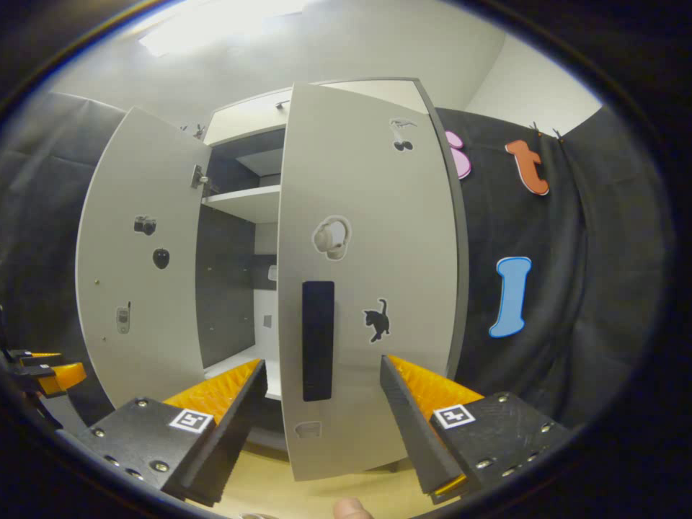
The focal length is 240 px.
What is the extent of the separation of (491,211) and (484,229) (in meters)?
0.078

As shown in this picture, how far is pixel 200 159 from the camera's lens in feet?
1.276

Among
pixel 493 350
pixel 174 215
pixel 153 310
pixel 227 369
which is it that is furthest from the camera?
pixel 493 350

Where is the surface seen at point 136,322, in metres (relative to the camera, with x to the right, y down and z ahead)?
(-0.332, 0.115, 0.241)

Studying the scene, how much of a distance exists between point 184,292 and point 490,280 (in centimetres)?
82.1

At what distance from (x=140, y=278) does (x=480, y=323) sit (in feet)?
2.864

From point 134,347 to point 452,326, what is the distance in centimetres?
50.1

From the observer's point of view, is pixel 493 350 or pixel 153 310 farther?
pixel 493 350

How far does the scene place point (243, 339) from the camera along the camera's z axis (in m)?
0.595

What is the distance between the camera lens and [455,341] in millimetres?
301

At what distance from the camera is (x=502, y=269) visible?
0.621 metres

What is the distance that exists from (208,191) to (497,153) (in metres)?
0.942

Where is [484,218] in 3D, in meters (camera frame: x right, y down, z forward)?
(0.449, -0.151, 0.634)

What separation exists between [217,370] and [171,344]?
0.157 meters

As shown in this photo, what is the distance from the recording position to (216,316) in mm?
482

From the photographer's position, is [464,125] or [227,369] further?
[464,125]

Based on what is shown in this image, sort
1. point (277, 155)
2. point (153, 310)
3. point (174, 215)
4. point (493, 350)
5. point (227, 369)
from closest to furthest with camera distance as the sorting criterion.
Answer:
point (153, 310), point (174, 215), point (227, 369), point (277, 155), point (493, 350)

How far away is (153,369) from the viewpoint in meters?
0.250

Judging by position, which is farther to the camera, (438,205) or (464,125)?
(464,125)

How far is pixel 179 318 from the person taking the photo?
0.345 meters

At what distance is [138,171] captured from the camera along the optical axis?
0.236 m

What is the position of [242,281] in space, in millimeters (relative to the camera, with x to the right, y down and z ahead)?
(-297, 72, 614)

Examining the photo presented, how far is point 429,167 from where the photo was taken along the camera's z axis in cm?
30.3
